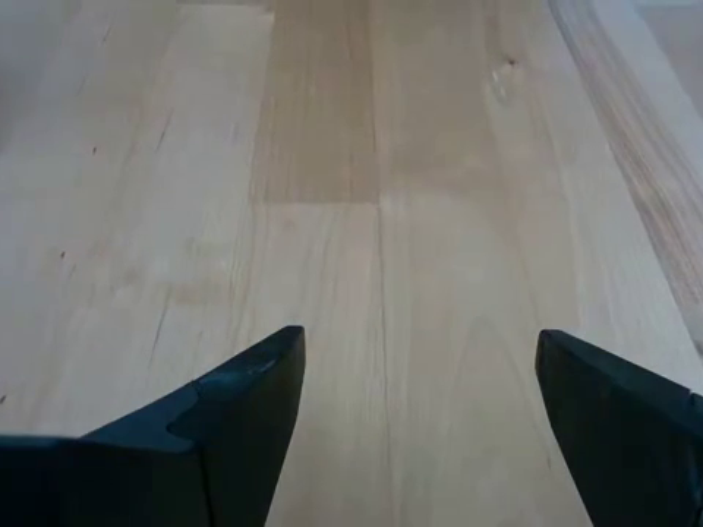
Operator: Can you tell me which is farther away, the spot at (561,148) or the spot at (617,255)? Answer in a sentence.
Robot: My answer is the spot at (561,148).
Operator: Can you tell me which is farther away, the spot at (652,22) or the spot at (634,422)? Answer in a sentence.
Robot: My answer is the spot at (652,22).
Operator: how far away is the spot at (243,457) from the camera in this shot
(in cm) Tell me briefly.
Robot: Around 7.6 centimeters.
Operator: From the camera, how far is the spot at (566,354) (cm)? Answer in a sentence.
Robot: I'd say 8.8 centimeters.
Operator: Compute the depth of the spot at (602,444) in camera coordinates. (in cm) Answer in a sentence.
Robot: It's roughly 7.6 centimeters from the lens.
